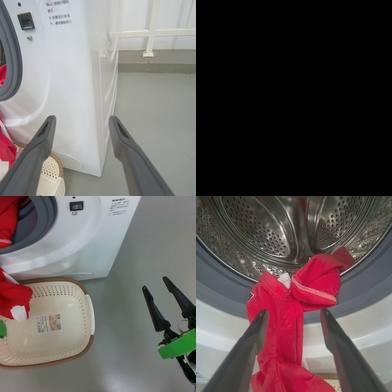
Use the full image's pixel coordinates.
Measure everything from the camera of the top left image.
Prompt: Please report the distance between the lens and point (185, 25).
A. 51.0 centimeters
B. 89.1 centimeters
Response: B

Prompt: Estimate the real-world distance between point (66, 180) and the white railing at (154, 33).
A. 178.0 centimeters
B. 341.7 centimeters
C. 92.7 centimeters
Response: C

Prompt: Guess how far the white railing at (154, 33) is from the lens.
A. 87.0 centimeters
B. 44.3 centimeters
Response: A

Prompt: What distance separates the basket at (51, 169) from the camera?
A. 87.3 centimeters
B. 41.1 centimeters
Response: B

